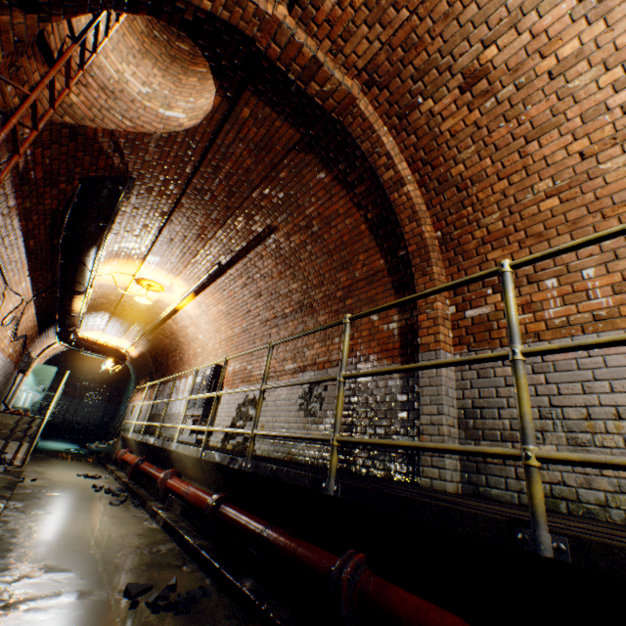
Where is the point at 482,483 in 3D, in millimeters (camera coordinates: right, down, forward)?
(1458, 1467, 2689)

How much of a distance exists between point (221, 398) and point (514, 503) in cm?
651

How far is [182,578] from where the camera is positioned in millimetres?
2703

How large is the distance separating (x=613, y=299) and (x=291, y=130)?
370 cm

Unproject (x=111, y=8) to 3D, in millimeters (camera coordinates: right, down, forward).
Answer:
(-1663, -2521, 2590)

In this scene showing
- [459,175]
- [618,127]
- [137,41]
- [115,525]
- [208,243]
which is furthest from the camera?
[208,243]

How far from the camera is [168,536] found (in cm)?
375

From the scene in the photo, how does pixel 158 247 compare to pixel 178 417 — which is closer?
pixel 158 247

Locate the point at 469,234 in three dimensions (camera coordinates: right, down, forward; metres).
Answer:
(1.72, -0.86, 3.44)

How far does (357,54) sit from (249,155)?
1.84 m

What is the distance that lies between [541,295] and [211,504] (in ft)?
12.5

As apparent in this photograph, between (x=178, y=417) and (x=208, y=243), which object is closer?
(x=208, y=243)

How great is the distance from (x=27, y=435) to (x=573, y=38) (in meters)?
10.8

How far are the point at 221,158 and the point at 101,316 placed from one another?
10383mm

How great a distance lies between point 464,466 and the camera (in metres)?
2.86

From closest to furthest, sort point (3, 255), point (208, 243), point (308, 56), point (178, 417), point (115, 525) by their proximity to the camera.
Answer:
point (308, 56) → point (115, 525) → point (3, 255) → point (208, 243) → point (178, 417)

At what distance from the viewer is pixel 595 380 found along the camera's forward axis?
7.71ft

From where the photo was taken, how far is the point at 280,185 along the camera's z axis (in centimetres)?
482

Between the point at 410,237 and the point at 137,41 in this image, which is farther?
the point at 137,41

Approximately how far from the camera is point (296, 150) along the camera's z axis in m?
4.26

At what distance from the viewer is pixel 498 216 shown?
10.5 ft

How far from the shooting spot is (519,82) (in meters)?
2.82

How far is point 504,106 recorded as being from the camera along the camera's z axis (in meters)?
2.95
